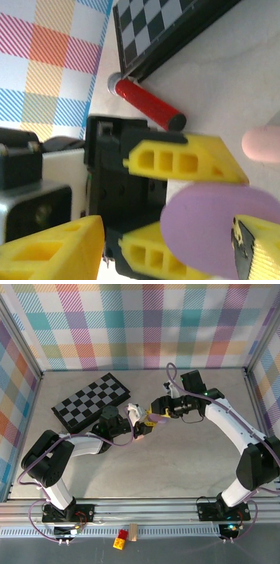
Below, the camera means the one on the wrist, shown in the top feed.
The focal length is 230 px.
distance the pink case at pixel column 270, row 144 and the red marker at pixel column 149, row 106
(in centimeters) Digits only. 21.8
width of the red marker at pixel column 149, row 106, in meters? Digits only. 0.038
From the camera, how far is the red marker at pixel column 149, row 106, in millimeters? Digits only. 403
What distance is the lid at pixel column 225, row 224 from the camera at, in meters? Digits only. 0.099
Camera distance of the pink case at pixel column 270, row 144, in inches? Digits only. 9.9
